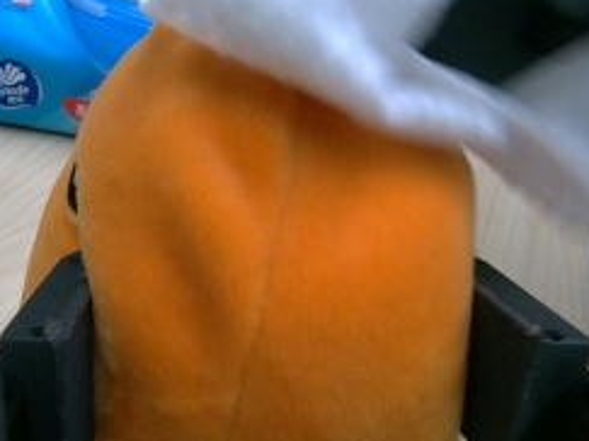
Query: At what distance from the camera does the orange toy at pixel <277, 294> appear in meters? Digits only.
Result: 0.067
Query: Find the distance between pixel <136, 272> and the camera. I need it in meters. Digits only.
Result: 0.070
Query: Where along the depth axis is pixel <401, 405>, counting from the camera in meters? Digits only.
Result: 0.071
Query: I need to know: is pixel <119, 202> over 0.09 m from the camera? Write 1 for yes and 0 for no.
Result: 0
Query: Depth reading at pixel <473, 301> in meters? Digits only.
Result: 0.085
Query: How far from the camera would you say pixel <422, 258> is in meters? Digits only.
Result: 0.073
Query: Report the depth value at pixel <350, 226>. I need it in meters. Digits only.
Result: 0.071
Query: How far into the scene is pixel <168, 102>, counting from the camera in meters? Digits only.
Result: 0.071
